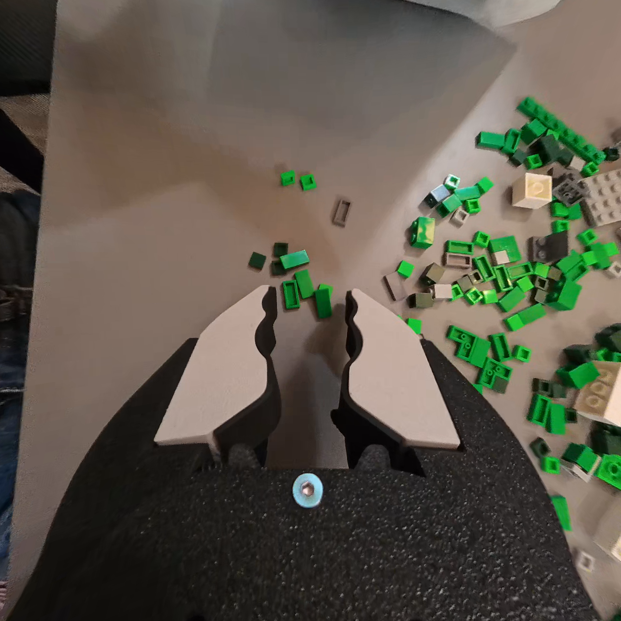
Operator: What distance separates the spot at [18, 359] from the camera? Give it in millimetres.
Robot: 199 millimetres
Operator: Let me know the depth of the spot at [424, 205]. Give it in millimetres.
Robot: 161 millimetres
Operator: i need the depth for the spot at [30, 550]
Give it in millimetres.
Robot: 126 millimetres
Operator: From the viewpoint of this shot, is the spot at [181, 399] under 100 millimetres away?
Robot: yes
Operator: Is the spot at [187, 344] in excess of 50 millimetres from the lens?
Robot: yes
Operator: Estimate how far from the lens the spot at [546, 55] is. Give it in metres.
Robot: 0.180 metres
